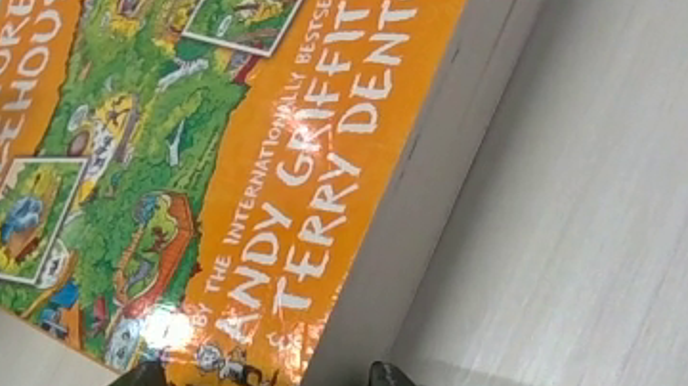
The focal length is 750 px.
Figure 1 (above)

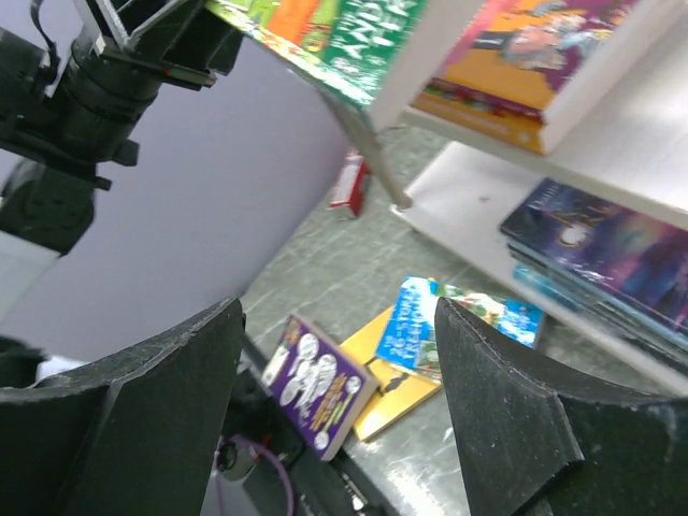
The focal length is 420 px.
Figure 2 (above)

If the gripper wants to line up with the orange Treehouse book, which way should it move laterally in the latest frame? right
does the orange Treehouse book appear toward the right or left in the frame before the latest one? left
